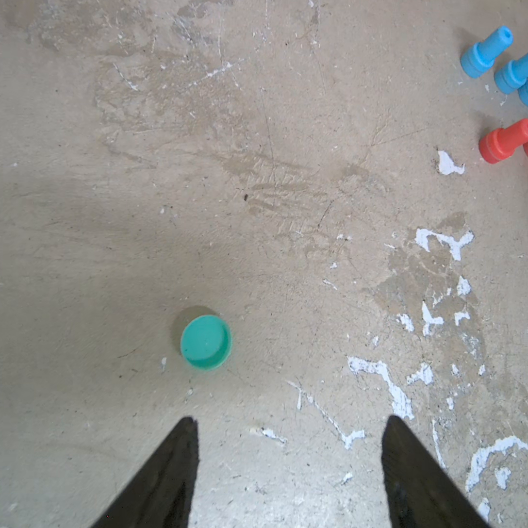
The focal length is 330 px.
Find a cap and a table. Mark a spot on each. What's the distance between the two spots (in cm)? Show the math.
Cap: pixel (206, 342), depth ≈ 17.5 cm
Table: pixel (34, 167), depth ≈ 16.5 cm
Offset across the image ≈ 12.0 cm
Depth offset = 17.5 - 16.5 = 1.0 cm
Distance = sqrt(offset across the image^2 + depth offset^2) = sqrt(12.0^2 + 1.0^2) = 12.0 cm
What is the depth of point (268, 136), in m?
0.219
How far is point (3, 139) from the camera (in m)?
0.163
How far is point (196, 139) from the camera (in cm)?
20.0
